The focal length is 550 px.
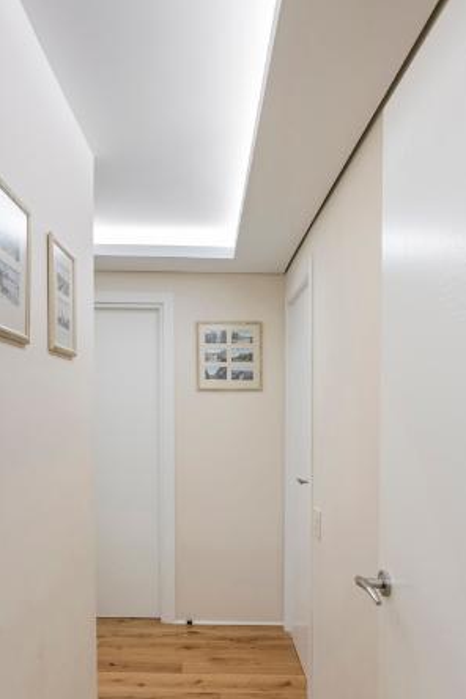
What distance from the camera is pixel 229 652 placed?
2.82 m

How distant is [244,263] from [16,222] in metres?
2.05

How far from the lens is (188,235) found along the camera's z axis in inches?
130

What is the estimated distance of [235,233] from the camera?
310 cm

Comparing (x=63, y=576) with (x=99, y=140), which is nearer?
(x=63, y=576)

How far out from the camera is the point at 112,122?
2081 millimetres

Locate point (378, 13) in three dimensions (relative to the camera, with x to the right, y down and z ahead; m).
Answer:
(0.29, -0.67, 1.32)

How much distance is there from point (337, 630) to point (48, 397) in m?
1.37

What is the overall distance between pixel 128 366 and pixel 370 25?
2.41 meters

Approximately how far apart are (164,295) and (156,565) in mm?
1699

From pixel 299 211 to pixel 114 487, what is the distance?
1.94 meters

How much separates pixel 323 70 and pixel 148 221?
1.71m

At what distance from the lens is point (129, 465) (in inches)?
132

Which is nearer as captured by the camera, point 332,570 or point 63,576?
point 63,576

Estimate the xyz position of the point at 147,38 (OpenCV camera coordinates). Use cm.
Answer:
(-25, -83, 167)

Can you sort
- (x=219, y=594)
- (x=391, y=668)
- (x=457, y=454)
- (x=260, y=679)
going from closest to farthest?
(x=457, y=454)
(x=391, y=668)
(x=260, y=679)
(x=219, y=594)

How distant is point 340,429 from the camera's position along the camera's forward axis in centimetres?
203

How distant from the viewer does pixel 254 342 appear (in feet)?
11.3

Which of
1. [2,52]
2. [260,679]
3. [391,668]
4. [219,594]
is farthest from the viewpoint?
[219,594]

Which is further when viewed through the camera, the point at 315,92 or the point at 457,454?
the point at 315,92

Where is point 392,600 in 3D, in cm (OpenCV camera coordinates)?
(31, 49, 104)

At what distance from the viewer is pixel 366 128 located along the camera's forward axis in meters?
1.82

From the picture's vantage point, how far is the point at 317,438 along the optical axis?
2.43 metres
